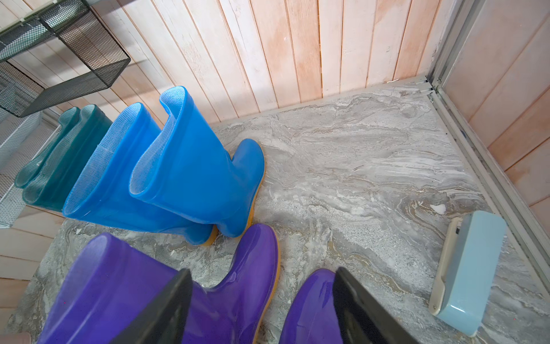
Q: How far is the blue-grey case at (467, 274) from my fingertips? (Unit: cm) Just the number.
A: 31.2
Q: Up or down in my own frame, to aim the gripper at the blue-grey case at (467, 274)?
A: down
